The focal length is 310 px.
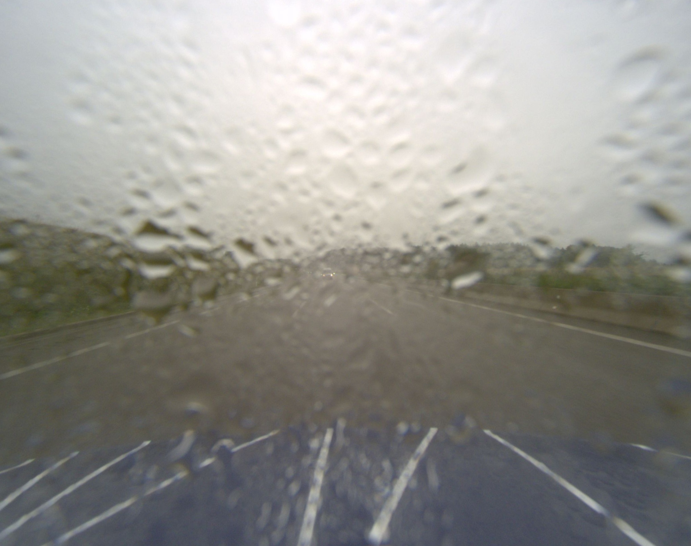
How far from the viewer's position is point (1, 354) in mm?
6627

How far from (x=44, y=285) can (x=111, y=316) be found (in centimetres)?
403

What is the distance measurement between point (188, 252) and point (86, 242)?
18253 millimetres

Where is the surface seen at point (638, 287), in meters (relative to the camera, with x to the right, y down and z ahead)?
(7.15, 0.37, 7.86)

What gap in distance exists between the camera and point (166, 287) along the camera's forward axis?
21.4 m

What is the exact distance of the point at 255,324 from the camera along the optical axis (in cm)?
1012

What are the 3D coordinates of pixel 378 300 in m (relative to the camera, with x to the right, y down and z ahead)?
(1.80, 1.53, 17.20)

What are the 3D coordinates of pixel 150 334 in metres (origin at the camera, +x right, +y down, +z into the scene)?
(-5.80, 1.81, 8.76)

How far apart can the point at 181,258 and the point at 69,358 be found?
90.2ft

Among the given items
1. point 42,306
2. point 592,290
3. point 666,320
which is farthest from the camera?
point 42,306

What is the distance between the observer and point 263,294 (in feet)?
77.5

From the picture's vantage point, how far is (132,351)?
677cm

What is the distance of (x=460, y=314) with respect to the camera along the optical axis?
11.4 metres

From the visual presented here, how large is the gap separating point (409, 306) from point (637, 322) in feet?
24.8

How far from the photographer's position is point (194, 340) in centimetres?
772

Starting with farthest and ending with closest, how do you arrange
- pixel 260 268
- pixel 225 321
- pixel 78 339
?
pixel 260 268 → pixel 225 321 → pixel 78 339

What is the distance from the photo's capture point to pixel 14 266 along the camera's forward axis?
12.9 meters

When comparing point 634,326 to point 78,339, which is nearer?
point 634,326

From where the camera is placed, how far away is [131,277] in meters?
18.2

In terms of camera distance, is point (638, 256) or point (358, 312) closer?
point (358, 312)

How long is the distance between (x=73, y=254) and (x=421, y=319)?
20.4 metres

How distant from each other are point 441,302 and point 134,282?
58.1 feet

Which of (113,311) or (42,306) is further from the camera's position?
(113,311)
